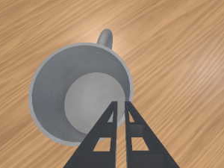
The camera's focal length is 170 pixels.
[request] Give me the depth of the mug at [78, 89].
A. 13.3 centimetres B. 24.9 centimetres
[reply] B.
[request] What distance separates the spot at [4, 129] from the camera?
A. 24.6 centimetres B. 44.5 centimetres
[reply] A.
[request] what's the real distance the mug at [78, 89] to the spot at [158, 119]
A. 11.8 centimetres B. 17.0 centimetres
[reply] A.
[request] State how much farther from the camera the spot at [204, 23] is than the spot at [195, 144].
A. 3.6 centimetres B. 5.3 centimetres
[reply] A.
